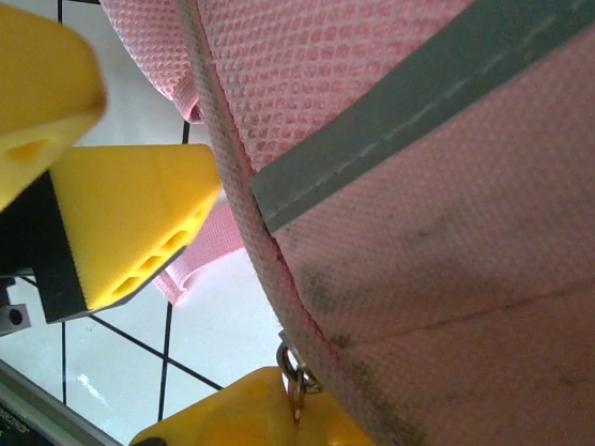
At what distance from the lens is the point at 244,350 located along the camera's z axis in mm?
233

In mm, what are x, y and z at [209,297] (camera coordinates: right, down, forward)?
(-50, 42, 236)

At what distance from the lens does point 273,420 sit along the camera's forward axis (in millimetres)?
67

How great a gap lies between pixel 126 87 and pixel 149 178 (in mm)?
124

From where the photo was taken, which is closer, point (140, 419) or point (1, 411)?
point (140, 419)

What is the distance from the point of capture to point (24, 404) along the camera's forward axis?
14.39 inches

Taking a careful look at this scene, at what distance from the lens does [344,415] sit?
0.223 ft

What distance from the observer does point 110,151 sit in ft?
0.43

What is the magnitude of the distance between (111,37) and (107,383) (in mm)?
233

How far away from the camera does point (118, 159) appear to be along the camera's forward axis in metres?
0.13

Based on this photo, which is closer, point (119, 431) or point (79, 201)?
point (79, 201)

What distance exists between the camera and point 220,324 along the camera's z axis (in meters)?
0.24

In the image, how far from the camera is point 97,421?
1.040 ft

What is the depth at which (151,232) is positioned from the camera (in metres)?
0.13

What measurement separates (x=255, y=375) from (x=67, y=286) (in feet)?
0.25

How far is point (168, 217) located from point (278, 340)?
0.12m

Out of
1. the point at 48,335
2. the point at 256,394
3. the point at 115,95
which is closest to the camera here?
the point at 256,394

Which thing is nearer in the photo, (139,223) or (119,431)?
(139,223)

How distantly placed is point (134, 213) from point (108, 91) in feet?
0.46

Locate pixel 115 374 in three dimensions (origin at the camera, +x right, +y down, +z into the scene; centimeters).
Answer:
(-13.0, 10.9, 29.3)

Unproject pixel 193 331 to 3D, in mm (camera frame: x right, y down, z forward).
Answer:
(-62, 64, 248)

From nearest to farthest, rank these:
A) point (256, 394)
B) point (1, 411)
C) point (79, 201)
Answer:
point (256, 394)
point (79, 201)
point (1, 411)
